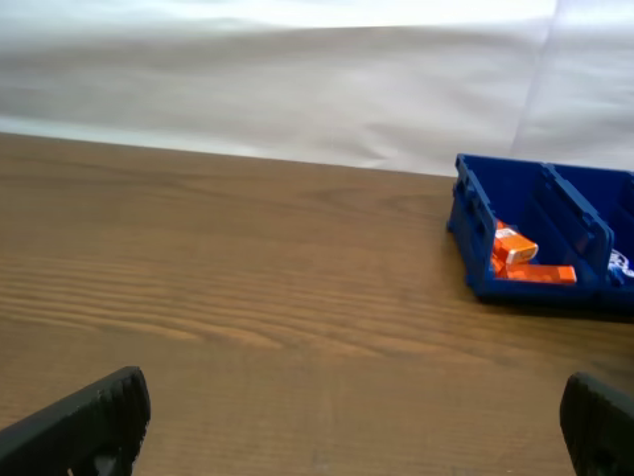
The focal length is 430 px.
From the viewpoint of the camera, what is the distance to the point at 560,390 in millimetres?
295

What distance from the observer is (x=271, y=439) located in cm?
26.0

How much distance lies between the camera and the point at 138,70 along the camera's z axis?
57.5 centimetres

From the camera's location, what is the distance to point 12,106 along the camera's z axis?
2.050 ft

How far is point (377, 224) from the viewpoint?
0.48 m

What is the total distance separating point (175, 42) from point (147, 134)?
13.6 cm

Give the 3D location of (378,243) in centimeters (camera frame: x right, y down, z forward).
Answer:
(6.5, 0.6, 44.4)

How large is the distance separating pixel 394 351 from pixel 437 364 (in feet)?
0.11

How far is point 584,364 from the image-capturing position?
315 millimetres

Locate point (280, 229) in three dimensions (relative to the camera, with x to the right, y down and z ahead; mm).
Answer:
(-38, -9, 460)

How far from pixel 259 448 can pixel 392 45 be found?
462 millimetres

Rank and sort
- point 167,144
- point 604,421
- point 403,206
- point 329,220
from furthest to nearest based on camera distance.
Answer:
point 167,144 → point 403,206 → point 329,220 → point 604,421

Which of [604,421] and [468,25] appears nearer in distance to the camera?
[604,421]

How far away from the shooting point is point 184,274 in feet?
1.28

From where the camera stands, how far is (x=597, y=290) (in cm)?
34.0

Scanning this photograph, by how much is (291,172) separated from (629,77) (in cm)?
44.3

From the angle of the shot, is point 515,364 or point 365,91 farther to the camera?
point 365,91
